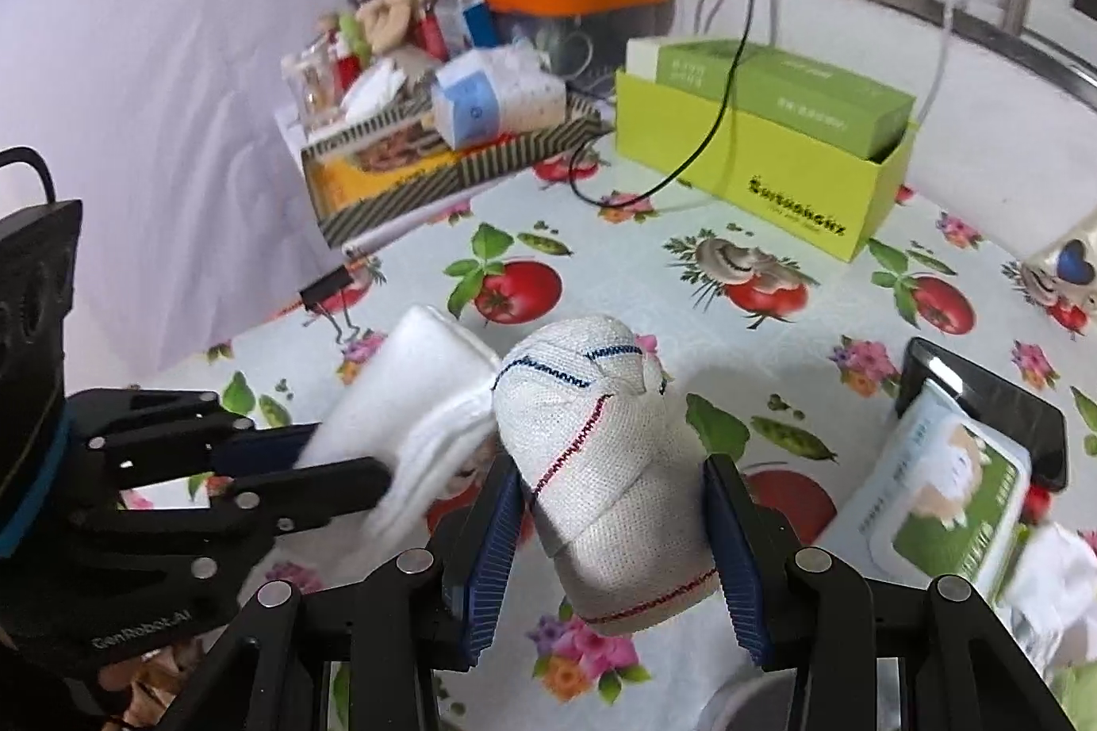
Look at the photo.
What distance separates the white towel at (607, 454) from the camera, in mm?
107 mm

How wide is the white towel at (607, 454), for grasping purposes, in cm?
4.3 cm

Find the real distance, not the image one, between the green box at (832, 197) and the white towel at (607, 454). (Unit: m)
0.328 m

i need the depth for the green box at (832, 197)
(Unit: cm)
34.6 cm

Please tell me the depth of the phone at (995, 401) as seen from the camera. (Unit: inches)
10.5 in

